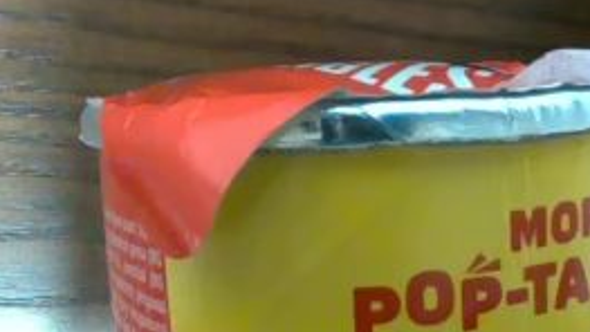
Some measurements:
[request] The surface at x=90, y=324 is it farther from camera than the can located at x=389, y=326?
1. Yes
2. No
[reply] 1
